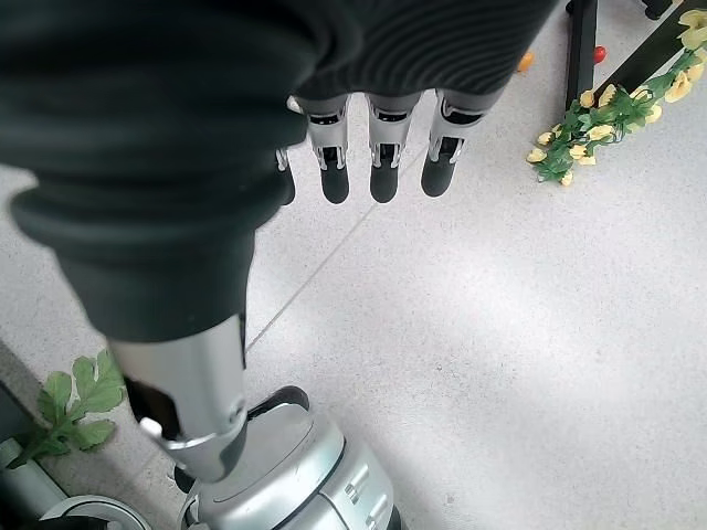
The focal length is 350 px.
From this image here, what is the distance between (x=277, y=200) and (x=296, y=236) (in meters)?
0.46

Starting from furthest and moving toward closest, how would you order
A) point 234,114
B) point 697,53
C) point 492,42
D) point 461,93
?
point 697,53, point 461,93, point 492,42, point 234,114

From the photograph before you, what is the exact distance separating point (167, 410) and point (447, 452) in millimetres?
476

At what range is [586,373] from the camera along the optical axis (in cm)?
49.4

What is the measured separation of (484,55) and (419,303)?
448 millimetres

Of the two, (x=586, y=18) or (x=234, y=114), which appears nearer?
(x=234, y=114)

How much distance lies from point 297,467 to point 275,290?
0.34 metres

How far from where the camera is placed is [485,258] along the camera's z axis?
523 millimetres

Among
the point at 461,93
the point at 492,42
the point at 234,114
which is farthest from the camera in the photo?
the point at 461,93

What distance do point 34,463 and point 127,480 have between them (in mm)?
106

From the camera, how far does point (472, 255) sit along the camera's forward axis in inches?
20.63

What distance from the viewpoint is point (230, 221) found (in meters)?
0.06

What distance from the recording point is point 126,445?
1.447ft

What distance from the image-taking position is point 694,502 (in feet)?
1.52

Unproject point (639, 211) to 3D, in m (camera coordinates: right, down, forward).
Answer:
(0.472, -0.112, 0.546)

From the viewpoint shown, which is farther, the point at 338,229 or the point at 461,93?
the point at 338,229

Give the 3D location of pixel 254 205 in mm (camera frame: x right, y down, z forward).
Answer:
(-14, -13, 59)

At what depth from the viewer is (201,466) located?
91 millimetres

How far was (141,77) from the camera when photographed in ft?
0.14

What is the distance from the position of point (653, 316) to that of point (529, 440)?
0.27 meters

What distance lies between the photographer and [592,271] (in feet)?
1.72

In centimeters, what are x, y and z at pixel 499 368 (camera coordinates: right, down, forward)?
(22.9, 12.0, 49.2)

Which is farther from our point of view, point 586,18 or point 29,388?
point 586,18
